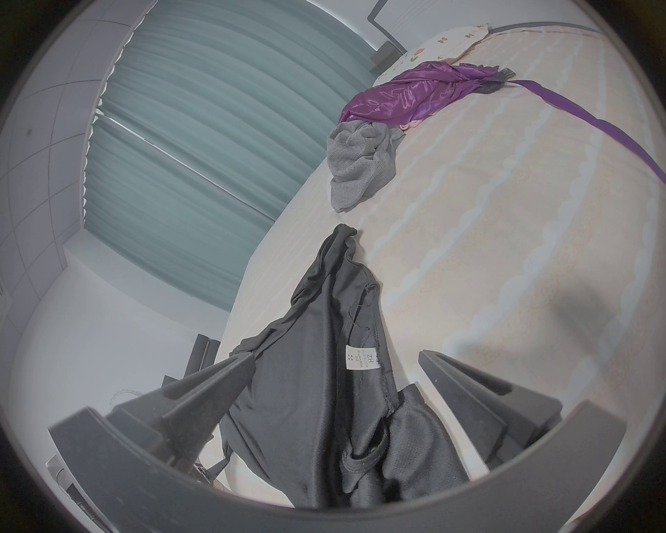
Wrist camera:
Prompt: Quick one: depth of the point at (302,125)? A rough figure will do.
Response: roughly 116cm

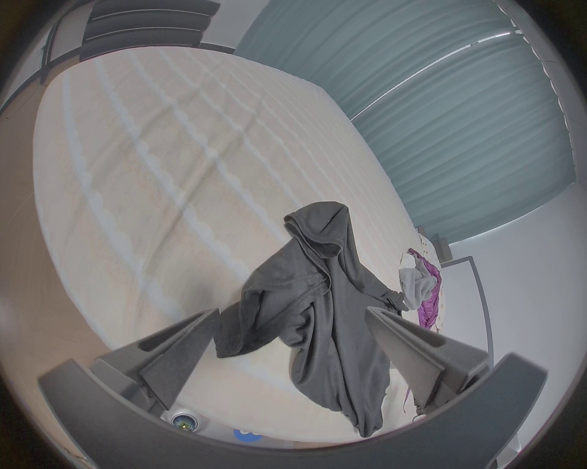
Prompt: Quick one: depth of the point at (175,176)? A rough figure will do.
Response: roughly 15cm

